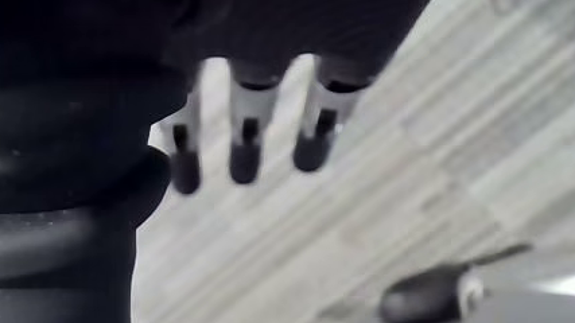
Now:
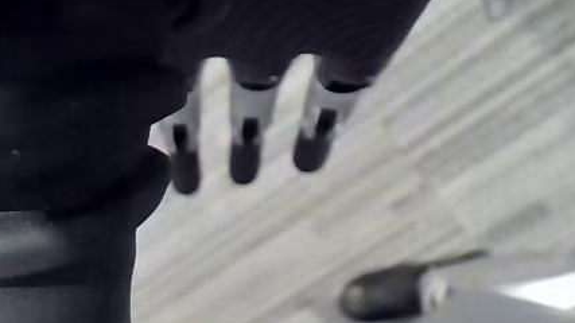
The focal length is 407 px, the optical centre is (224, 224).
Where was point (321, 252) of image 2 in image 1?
[353, 261]
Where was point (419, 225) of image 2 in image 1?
[453, 224]
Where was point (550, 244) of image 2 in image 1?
out of view
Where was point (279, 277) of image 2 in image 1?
[313, 291]
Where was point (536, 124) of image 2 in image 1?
[562, 111]
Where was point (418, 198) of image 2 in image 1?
[448, 197]
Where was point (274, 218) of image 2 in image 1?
[301, 231]
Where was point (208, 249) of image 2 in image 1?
[237, 268]
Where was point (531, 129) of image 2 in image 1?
[557, 117]
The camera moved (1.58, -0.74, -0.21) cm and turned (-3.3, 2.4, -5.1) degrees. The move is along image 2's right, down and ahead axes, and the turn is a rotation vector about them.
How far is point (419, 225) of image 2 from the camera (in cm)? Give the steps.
Same point in image 1: (453, 224)
Lens distortion: small
With the camera's turn undone = (453, 224) rotated by (3.3, -2.4, 5.1) degrees = (431, 220)
Shift in x = 431 − 419 = 12 px
Pixels from centre = 431 − 224 = 207 px
Depth = (focal length × move right − pixels from centre × move ahead) ÷ shift = (407 × 1.58 − 207 × (-0.21)) ÷ 12 = (643.06 − (-43.47)) ÷ 12 = 686.53 ÷ 12 = 57.2 cm
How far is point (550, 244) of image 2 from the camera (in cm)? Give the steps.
Same point in image 1: out of view, so can't triangulate
Depth ≈ 52.5 cm
